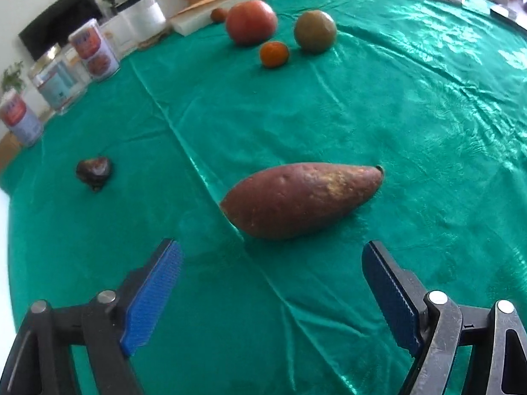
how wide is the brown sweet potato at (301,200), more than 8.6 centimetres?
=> no
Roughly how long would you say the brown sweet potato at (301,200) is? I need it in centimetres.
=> around 8.9 centimetres
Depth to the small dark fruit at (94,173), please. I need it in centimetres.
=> around 21.0 centimetres
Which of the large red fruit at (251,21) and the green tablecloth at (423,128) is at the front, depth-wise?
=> the green tablecloth
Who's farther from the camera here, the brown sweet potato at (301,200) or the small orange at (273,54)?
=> the small orange
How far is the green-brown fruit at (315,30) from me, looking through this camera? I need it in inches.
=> around 9.8 inches
